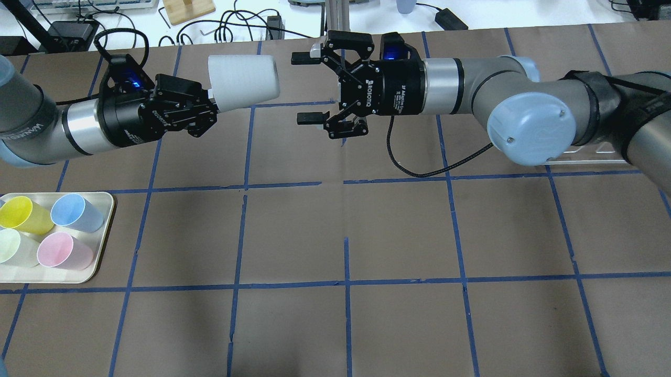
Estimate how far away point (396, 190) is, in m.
0.868
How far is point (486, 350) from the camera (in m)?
0.718
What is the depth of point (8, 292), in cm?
81.2
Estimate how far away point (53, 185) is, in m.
0.928
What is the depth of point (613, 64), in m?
0.985
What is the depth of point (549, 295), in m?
0.751
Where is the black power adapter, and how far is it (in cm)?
(448, 21), 115.3 cm
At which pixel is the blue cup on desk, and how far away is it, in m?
(404, 7), 1.187 m
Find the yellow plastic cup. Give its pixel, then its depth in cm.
(19, 212), 84.1 cm
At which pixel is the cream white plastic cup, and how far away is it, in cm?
(19, 248), 78.4 cm
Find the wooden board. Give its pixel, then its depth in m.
(178, 11), 1.262 m
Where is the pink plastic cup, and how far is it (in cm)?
(57, 249), 81.3 cm
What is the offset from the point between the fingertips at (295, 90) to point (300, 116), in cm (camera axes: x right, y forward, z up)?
0.3, 3.1, -3.0
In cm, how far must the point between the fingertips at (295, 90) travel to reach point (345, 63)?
7.7
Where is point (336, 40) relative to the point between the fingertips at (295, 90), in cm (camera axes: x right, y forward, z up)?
5.6, -5.9, 4.5
